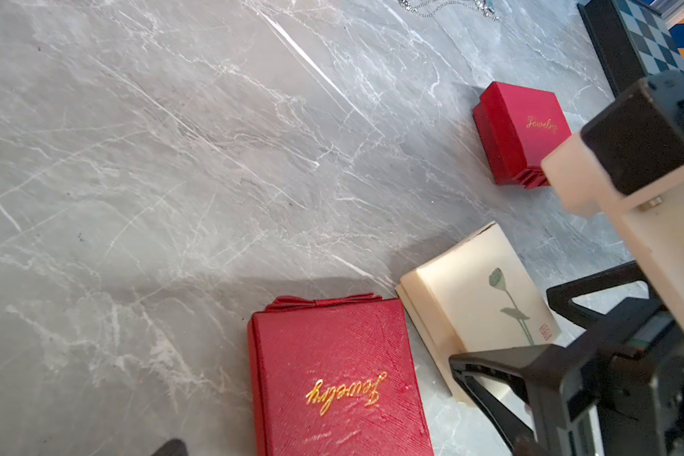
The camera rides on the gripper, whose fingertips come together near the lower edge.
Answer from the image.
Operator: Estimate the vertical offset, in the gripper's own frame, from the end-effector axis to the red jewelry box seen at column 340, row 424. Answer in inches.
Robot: Down by 2.0 in.
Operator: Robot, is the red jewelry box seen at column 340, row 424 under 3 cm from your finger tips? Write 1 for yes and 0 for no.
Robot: 0
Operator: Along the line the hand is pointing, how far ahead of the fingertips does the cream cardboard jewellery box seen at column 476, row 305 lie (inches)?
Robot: About 4.9 in.
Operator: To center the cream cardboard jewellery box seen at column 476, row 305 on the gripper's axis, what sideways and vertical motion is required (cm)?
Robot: Right by 8.0 cm, down by 3.5 cm.
